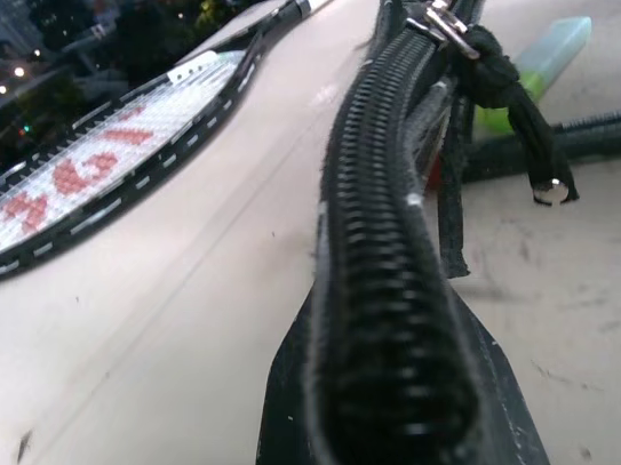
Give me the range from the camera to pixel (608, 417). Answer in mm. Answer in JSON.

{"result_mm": 113}

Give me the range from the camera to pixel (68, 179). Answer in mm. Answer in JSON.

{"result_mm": 421}

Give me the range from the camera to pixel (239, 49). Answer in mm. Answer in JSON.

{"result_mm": 527}

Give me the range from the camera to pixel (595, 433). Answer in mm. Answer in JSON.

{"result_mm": 111}

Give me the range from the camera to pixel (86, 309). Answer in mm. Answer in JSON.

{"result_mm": 266}

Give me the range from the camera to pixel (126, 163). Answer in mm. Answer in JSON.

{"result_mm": 393}

